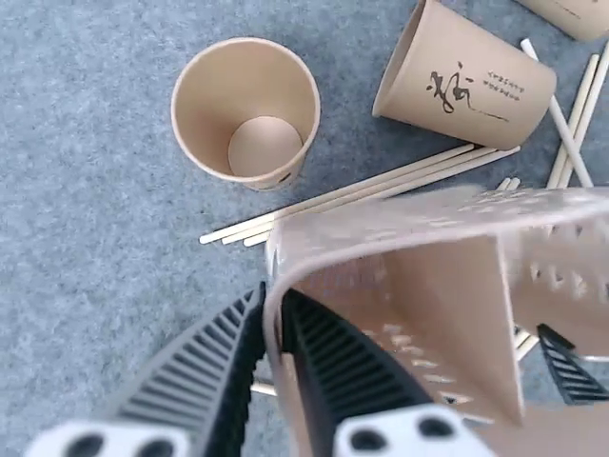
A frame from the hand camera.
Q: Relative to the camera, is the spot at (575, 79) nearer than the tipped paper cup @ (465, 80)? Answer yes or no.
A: no
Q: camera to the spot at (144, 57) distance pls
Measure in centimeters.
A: The spot at (144, 57) sits about 32.7 cm away.
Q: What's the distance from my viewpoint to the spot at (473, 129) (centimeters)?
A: Looks like 25.2 cm.
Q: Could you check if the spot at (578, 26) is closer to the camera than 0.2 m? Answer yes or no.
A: no
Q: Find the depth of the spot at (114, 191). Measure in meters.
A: Maybe 0.317 m.
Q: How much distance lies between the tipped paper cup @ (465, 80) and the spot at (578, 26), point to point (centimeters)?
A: Just about 11.4 cm.
